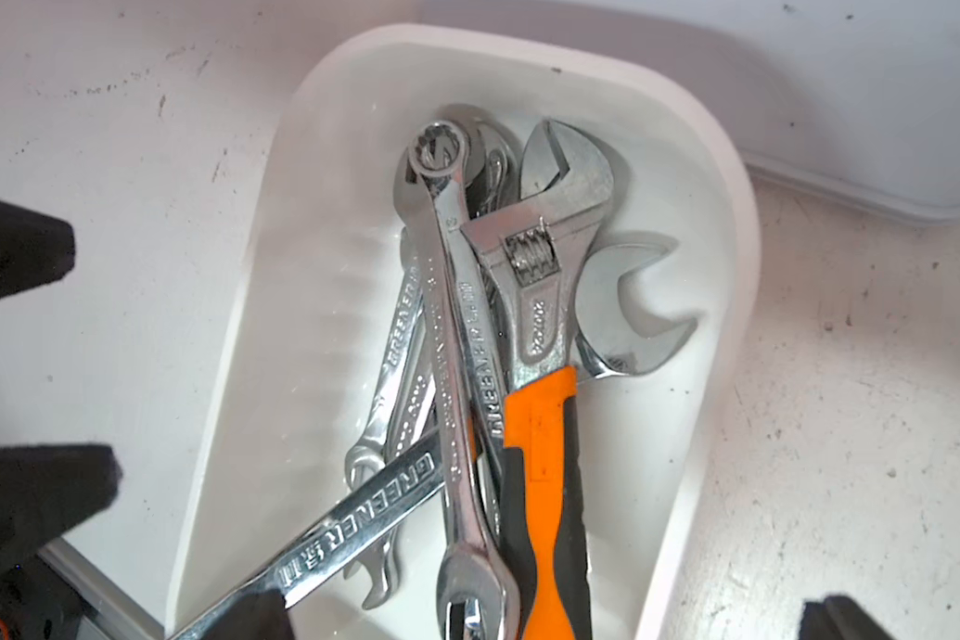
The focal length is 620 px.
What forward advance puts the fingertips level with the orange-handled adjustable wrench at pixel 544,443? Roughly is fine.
That'd be 10 centimeters.

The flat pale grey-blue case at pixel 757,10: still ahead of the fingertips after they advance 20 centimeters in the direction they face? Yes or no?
no

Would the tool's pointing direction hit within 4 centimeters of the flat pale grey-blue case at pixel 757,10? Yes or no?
no

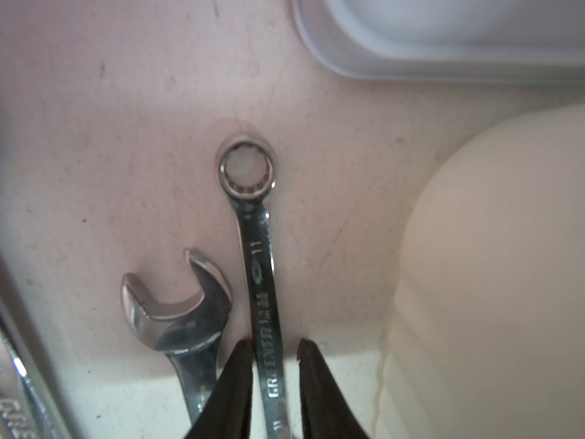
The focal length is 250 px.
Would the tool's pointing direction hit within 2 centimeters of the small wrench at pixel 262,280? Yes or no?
no

